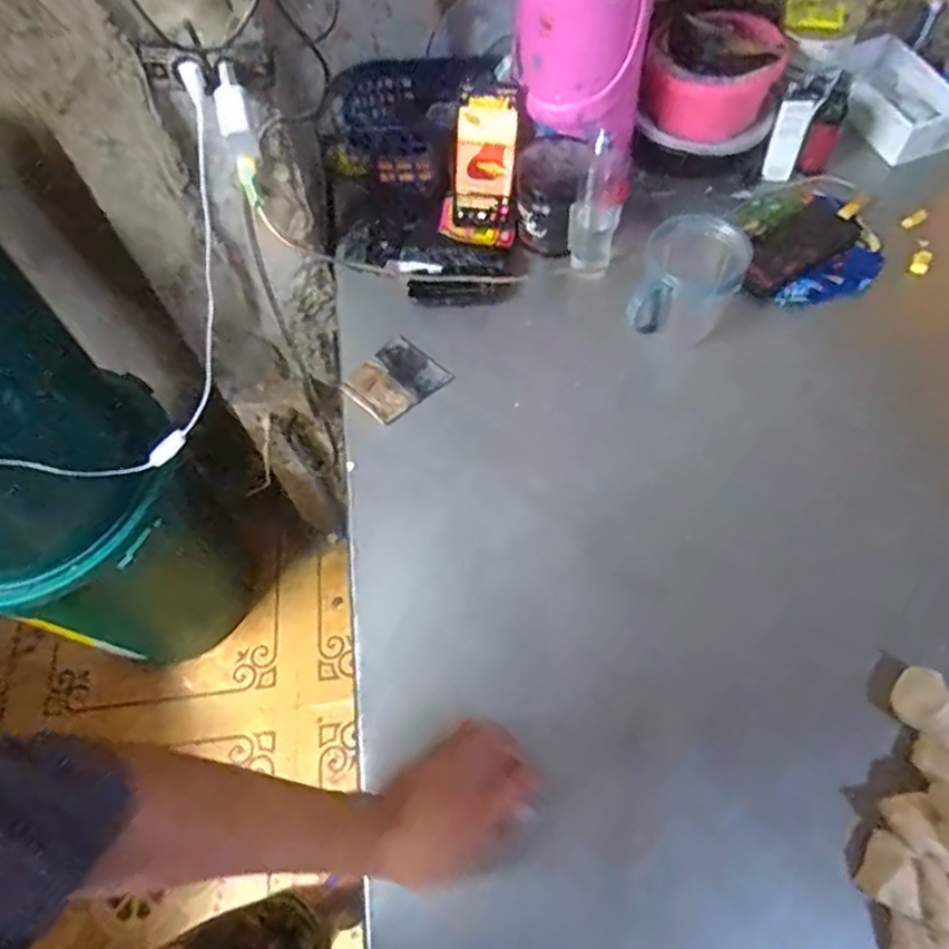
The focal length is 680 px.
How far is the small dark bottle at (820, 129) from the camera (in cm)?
88.7
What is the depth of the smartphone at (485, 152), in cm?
85.4
